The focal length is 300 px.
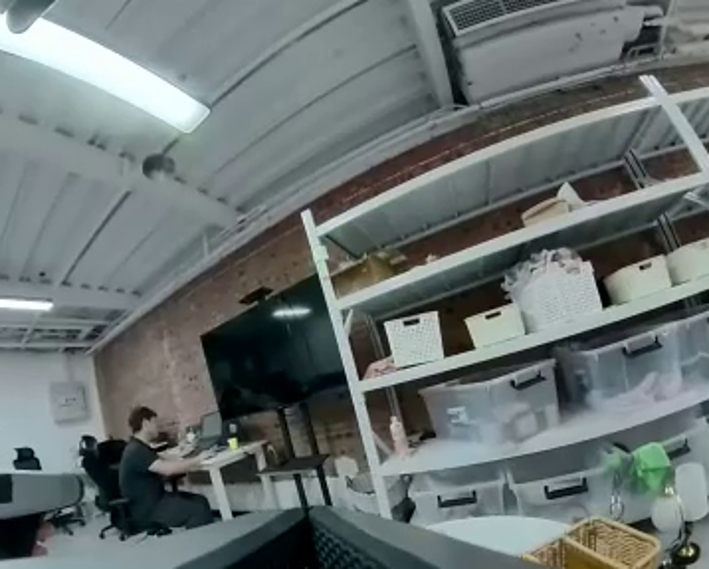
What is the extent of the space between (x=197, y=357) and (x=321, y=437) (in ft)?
4.80

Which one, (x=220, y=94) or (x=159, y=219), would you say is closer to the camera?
(x=220, y=94)

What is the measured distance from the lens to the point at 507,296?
144.1cm

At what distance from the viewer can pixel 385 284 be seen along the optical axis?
138.9cm

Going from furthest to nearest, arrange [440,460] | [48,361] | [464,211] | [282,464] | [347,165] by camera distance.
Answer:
1. [48,361]
2. [347,165]
3. [464,211]
4. [282,464]
5. [440,460]

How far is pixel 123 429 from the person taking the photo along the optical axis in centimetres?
288.0

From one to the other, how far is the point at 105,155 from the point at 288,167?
1.35 metres

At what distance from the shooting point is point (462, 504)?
0.99 meters

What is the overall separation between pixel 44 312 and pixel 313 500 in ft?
12.50

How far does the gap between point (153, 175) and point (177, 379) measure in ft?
6.71

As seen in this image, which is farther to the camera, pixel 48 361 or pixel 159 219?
pixel 48 361

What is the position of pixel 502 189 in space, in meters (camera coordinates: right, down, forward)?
(0.852, -0.574, 1.732)

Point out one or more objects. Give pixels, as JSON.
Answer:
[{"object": "wicker basket", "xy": [595, 558]}]

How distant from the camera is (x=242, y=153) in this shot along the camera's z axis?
84.08 inches

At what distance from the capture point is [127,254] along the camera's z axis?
8.272ft

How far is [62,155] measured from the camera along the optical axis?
4.214ft

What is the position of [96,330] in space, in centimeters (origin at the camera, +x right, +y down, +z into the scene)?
(-370.9, 45.6, 337.5)

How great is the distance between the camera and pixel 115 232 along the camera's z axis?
221.3 centimetres
